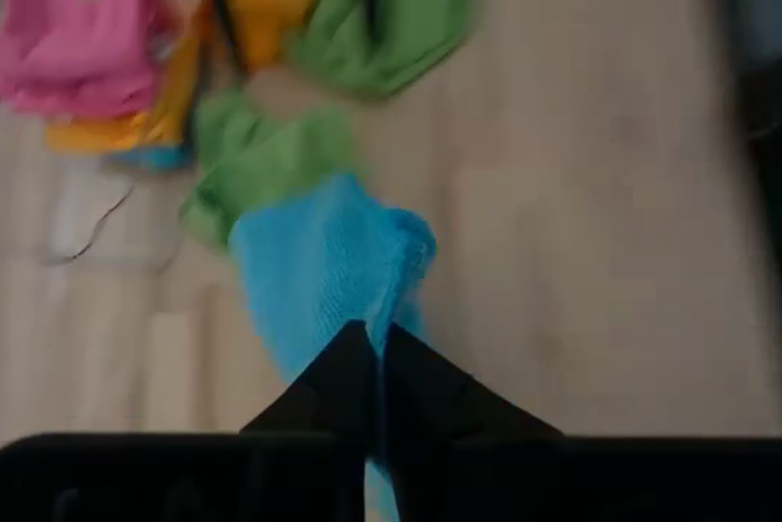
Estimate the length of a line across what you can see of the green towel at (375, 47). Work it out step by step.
True size ~ 14.8 cm
Endpoints: (287, 47), (455, 47)
Apparent size = 455 - 287 = 168 px
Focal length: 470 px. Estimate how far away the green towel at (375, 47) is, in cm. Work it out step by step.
Distance from the camera = focal length * true size / apparent size = 470 * 14.8 / 168 = 41.4 cm
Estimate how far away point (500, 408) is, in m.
0.065
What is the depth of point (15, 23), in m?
0.374
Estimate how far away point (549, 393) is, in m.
0.331
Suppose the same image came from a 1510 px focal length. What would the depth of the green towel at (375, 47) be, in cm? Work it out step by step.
Distance from the camera = focal length * true size / apparent size = 1510 * 14.8 / 168 = 133.0 cm
